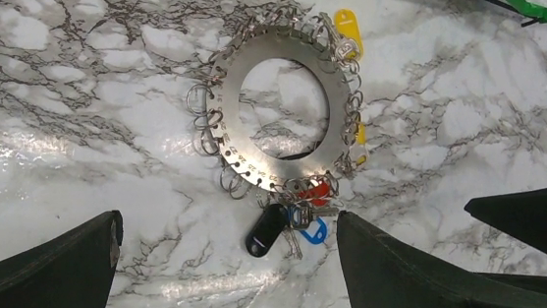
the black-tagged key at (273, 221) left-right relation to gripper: right
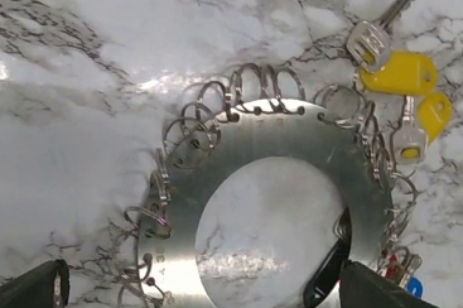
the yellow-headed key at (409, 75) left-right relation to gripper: right
